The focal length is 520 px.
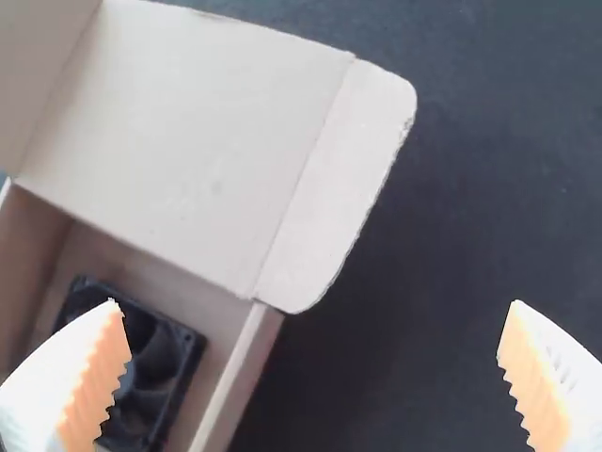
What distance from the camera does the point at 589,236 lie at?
1.062 ft

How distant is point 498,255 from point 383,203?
8.5 centimetres

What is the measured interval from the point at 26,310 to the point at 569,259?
384 mm

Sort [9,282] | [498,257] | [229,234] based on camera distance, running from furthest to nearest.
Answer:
1. [498,257]
2. [9,282]
3. [229,234]

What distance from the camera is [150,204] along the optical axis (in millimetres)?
242

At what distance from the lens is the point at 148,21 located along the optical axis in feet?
0.829

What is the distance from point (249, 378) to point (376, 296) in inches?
3.80

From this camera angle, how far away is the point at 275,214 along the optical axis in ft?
0.765

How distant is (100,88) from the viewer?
0.252m

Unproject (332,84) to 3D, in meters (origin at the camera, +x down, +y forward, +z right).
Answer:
(-0.072, 0.237, 0.012)

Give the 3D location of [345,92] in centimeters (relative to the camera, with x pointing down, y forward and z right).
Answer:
(-6.5, 22.7, 1.7)

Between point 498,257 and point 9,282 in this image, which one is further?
point 498,257

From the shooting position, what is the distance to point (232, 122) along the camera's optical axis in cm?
24.1

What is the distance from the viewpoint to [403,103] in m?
0.167

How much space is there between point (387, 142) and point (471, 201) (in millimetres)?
185

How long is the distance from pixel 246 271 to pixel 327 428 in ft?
0.434

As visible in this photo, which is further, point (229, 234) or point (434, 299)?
point (434, 299)

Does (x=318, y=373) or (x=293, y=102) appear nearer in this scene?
(x=293, y=102)

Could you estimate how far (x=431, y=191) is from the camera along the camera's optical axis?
1.108 ft

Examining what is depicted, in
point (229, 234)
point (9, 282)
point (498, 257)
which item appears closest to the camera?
point (229, 234)

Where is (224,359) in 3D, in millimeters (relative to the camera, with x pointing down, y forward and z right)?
(77, 316, -53)

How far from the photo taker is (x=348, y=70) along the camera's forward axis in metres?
0.234

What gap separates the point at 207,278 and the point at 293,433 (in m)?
0.130
